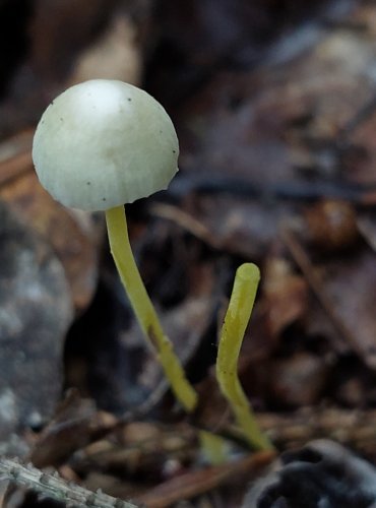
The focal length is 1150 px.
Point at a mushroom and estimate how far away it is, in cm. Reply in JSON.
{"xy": [109, 177], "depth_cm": 11.3}
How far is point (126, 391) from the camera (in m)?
0.166
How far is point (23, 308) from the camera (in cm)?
16.1
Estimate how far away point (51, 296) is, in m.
0.163
